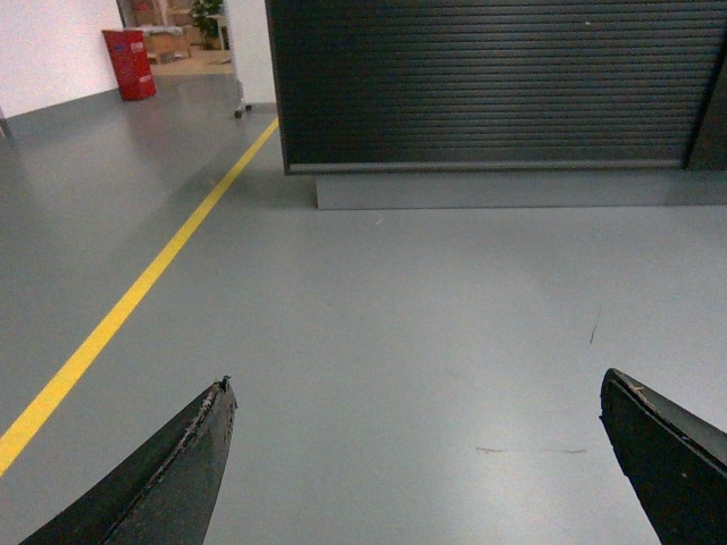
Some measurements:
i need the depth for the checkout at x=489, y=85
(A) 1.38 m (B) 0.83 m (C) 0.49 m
(A)
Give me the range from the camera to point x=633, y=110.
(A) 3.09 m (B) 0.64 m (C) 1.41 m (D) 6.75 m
(C)
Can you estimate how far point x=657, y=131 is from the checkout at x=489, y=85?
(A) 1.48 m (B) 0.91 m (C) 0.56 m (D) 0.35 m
(C)
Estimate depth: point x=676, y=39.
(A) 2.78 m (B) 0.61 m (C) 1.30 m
(C)
